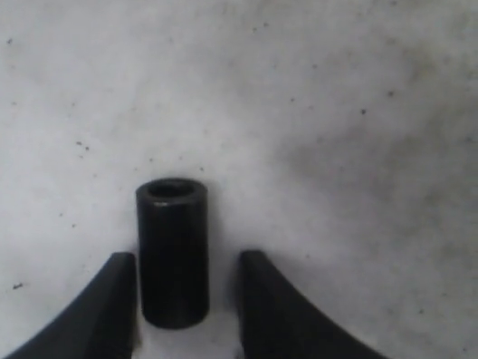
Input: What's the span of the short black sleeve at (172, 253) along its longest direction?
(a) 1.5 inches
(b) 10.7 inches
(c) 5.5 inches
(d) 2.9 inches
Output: a
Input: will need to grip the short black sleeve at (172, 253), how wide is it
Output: 0.7 inches
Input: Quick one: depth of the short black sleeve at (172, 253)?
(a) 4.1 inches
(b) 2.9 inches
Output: a
